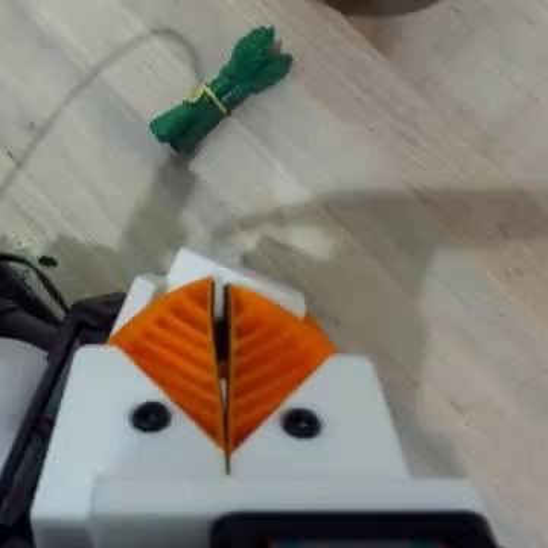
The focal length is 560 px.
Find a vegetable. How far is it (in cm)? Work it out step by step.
Position in the image: (218, 92)
Edges: (168, 144), (278, 42)
Apparent size = √((278 − 168)² + (144 − 42)²) = 150 px
True size ≈ 9.5 cm
Distance from the camera = focal length × true size ÷ apparent size = 560 × 9.5 ÷ 150 = 35.5 cm
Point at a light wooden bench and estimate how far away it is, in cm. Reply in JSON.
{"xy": [512, 382], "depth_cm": 35.2}
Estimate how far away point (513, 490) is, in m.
0.36
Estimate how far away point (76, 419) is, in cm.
11.8
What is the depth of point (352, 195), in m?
0.36
